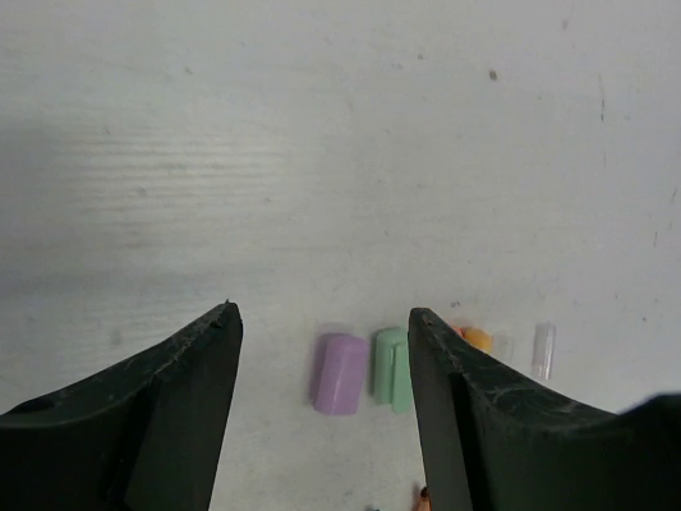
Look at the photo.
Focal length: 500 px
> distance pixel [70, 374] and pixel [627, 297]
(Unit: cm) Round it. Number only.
40
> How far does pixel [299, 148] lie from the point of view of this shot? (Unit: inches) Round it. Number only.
10
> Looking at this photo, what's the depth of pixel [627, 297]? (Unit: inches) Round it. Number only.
16
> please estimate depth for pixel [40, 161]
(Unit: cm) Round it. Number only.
19
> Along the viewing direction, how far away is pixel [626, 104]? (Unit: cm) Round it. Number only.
37
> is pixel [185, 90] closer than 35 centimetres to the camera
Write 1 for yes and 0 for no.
1
